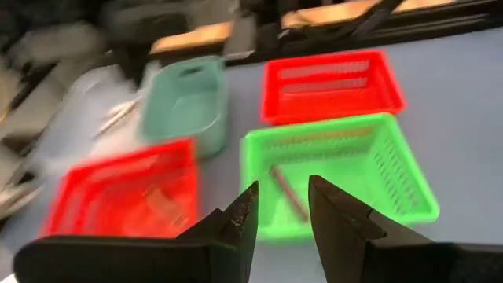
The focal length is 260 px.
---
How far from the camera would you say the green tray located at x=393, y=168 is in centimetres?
24.1
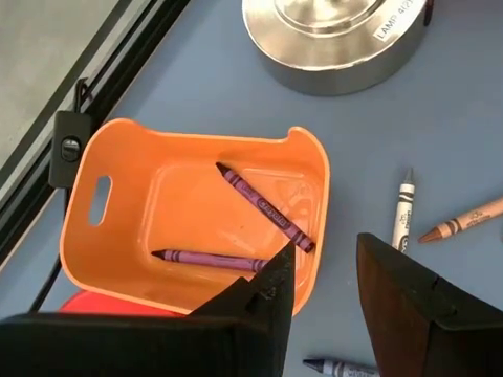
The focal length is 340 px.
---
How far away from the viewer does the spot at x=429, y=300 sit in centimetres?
6.1
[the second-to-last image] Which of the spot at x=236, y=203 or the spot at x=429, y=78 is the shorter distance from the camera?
spot at x=236, y=203
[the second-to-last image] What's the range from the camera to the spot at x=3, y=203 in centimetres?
30.6
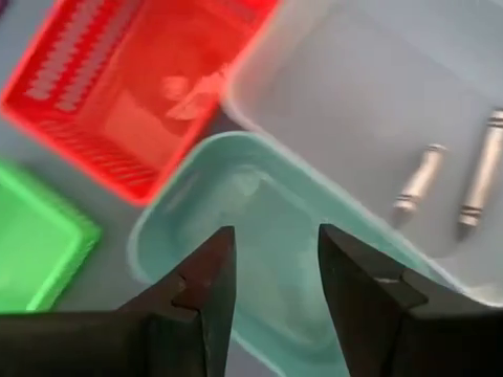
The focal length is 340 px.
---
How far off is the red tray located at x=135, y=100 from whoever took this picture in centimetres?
24.5
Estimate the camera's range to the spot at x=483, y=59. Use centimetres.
20.9
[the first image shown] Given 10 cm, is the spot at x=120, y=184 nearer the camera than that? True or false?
False.
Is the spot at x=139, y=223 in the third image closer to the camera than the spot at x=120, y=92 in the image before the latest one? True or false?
True.
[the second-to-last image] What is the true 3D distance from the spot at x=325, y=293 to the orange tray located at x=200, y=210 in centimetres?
10.5
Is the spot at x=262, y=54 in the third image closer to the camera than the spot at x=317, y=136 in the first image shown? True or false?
True.
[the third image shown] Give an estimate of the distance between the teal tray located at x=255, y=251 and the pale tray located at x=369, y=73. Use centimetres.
14.6
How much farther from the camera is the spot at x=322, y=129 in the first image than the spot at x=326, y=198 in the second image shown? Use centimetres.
10.0
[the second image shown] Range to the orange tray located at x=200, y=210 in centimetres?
25.1
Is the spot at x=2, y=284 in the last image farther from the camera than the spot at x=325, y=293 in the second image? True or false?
True.
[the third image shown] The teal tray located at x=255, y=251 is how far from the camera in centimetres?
23.9
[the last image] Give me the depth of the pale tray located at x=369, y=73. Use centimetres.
23.4
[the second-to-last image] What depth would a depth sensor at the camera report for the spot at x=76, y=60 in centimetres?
161.9
